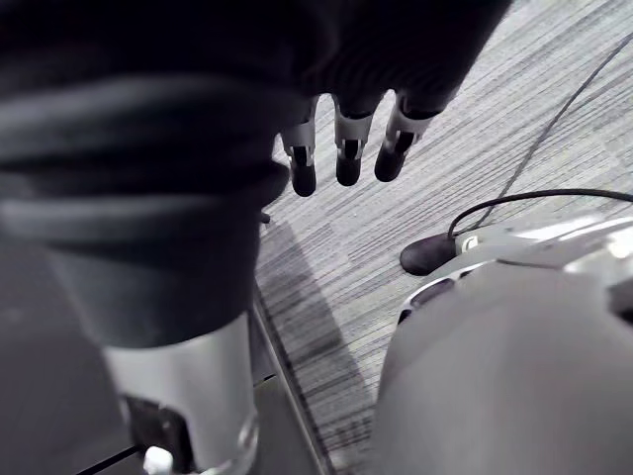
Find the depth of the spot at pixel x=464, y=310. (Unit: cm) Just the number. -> 14.1
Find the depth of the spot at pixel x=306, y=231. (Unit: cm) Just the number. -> 74.9
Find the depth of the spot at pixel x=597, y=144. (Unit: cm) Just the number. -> 50.1
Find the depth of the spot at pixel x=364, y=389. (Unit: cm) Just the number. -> 64.1
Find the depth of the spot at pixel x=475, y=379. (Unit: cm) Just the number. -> 10.1
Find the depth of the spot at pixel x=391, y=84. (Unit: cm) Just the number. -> 7.4
